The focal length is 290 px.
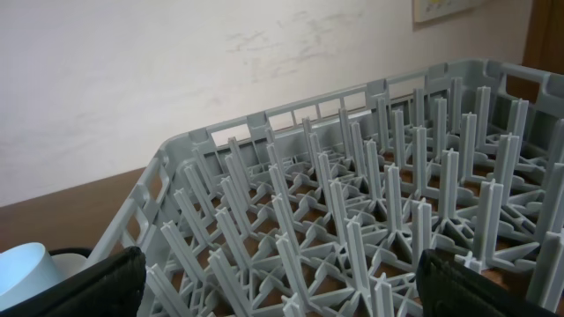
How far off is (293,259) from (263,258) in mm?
93

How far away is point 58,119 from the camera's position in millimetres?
575

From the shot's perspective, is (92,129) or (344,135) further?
(92,129)

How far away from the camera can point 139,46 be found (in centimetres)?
52.7

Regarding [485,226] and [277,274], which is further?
[277,274]

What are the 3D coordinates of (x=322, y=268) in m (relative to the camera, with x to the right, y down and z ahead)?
(0.040, 0.103, 0.267)

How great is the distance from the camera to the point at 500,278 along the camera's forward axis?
0.765 ft

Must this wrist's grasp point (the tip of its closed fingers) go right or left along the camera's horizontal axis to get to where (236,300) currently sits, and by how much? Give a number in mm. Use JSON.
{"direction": "left", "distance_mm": 36}

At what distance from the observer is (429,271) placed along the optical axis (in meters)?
0.087

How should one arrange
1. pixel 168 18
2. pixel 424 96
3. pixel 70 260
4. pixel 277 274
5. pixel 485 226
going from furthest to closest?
pixel 168 18 > pixel 424 96 > pixel 70 260 > pixel 277 274 > pixel 485 226

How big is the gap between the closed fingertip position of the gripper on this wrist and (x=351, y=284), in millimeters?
184

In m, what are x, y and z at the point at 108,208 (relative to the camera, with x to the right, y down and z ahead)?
(-0.312, 0.093, 0.519)

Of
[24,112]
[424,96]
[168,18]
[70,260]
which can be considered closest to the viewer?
[70,260]

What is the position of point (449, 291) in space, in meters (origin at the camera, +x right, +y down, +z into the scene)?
(0.046, 0.036, 0.077)

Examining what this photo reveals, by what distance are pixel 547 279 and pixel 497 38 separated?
22.50 inches

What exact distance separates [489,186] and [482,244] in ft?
0.173

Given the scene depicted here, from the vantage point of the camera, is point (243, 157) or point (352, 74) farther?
point (352, 74)

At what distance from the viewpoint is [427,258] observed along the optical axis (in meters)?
0.088

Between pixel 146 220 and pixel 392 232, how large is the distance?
0.266 metres

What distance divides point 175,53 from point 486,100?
1.666 ft

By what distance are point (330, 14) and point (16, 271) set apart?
581 mm

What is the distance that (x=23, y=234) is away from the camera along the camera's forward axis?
512mm

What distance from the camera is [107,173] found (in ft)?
2.095

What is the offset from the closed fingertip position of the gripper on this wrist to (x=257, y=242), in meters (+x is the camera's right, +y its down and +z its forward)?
(-0.025, 0.063, 0.233)

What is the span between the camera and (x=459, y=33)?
567mm

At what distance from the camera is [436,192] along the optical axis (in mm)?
329

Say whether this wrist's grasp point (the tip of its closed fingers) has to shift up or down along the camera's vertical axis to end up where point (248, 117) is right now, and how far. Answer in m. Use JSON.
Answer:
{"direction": "up", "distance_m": 0.096}
